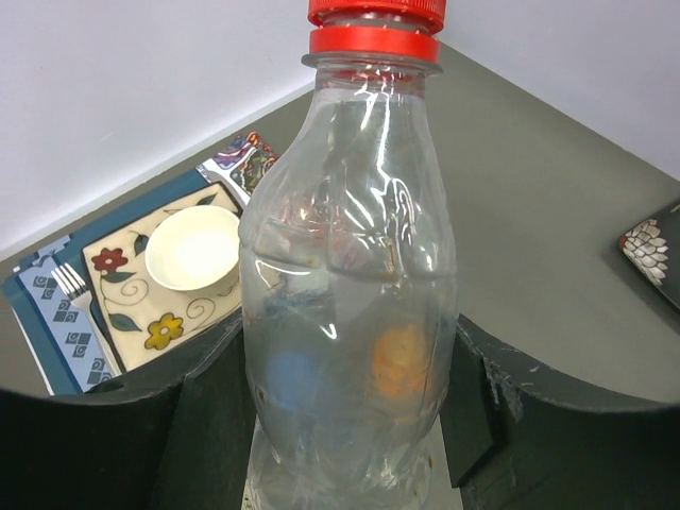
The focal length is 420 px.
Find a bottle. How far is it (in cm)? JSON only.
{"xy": [347, 249], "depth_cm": 8.4}
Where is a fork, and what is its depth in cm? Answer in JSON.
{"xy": [69, 281], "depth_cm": 54.1}
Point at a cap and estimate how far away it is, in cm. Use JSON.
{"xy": [351, 37], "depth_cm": 8.1}
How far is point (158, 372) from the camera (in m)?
0.08
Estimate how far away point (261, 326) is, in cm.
9.4
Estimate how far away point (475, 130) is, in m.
0.66
